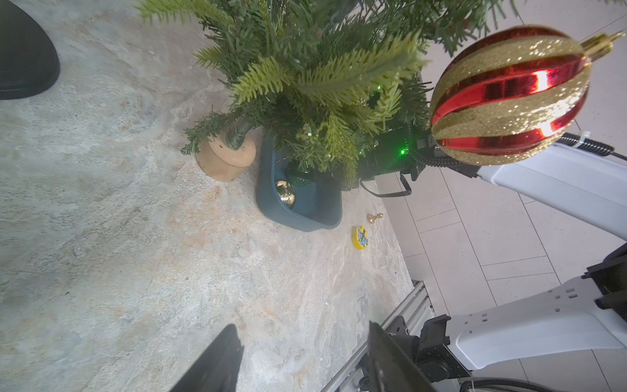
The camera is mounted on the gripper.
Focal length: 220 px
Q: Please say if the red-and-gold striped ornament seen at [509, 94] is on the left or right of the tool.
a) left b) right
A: b) right
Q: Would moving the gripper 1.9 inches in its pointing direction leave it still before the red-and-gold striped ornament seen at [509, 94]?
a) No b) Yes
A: b) Yes
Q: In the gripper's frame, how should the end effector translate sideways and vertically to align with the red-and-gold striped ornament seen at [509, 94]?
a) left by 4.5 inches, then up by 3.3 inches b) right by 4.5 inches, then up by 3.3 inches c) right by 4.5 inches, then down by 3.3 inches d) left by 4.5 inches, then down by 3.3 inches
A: b) right by 4.5 inches, then up by 3.3 inches
